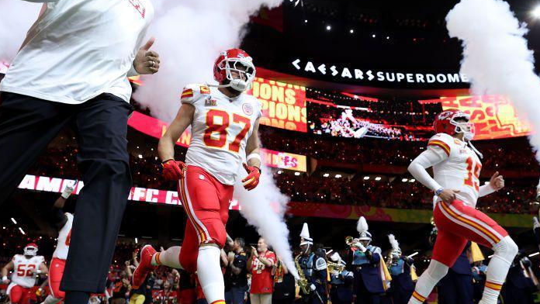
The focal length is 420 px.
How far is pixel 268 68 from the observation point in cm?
2902

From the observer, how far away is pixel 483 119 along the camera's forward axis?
3098 cm

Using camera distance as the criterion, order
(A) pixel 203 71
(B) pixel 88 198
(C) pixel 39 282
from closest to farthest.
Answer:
(B) pixel 88 198, (C) pixel 39 282, (A) pixel 203 71

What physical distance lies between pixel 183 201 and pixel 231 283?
21.5 feet

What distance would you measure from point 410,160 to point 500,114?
722 cm

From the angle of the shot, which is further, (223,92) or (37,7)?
(37,7)

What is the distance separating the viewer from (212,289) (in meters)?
3.02

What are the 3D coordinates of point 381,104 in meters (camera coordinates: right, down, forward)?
(8.51, -3.69, 31.91)

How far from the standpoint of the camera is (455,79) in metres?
31.9

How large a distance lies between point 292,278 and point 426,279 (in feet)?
17.3

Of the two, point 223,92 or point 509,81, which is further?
point 509,81

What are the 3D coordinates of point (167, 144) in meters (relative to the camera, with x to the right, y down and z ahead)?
(-0.92, -0.07, 3.70)

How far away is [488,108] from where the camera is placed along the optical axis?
102 ft

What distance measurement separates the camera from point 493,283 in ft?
13.7

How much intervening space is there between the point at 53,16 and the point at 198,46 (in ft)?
54.7

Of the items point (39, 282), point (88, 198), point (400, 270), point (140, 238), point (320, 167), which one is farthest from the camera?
point (320, 167)

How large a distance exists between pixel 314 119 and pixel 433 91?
9.82m

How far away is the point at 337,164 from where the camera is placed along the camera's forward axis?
33061 mm

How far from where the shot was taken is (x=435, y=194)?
15.1ft

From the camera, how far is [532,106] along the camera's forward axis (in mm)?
7935

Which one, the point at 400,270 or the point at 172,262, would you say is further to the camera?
the point at 400,270

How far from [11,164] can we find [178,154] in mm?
26600

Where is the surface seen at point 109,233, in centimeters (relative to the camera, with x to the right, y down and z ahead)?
(-64, 32, 164)
